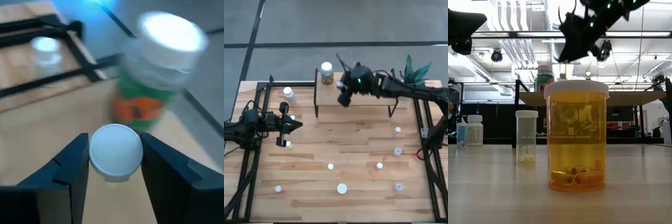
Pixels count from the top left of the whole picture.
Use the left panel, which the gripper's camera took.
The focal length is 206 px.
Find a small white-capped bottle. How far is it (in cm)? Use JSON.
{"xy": [115, 151], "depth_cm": 9.7}
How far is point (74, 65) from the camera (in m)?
0.478
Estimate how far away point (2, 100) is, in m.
0.395
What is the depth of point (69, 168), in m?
0.068
